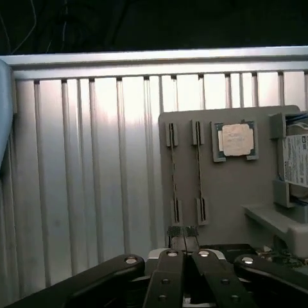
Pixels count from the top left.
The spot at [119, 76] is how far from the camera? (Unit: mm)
The distance between the lens and the spot at [119, 76] is 372 millimetres.

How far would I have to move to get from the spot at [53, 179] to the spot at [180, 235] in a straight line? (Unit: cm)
distance from the spot at [53, 179] to the spot at [180, 235] is roughly 28.1 centimetres

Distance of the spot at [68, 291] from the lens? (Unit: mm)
Relative to the camera, the spot at [68, 291] sits at a depth of 80 millimetres.

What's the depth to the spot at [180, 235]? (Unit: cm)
Seen from the camera, the spot at [180, 235] lies at a depth of 14.0 centimetres.

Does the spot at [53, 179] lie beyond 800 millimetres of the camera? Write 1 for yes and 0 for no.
0

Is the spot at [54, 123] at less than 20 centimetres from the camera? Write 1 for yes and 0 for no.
0

